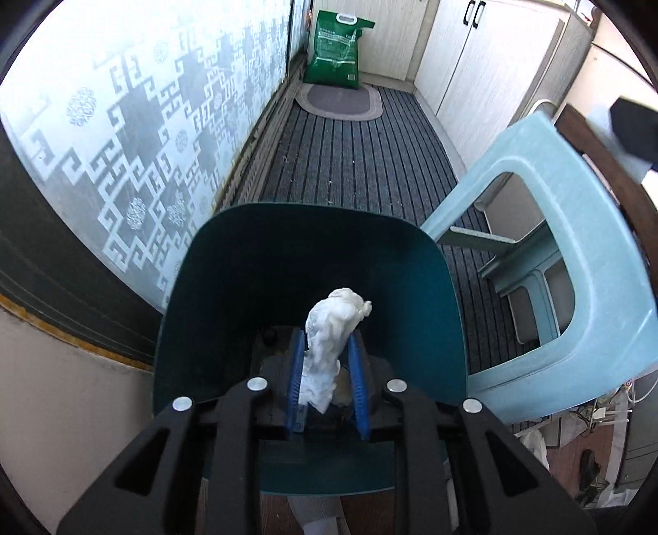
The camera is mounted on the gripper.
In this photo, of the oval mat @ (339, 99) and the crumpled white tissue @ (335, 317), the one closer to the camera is the crumpled white tissue.
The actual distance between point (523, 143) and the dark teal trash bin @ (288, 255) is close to 10.7 inches.
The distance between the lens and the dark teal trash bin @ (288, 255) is 10.6 inches.
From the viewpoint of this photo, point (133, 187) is 6.5 inches away.
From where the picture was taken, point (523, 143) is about 6.2 inches away.
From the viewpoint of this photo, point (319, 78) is 37.3 inches away.
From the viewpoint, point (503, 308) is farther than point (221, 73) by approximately 10.3 inches.
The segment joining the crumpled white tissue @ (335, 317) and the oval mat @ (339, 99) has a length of 43.0 inches.
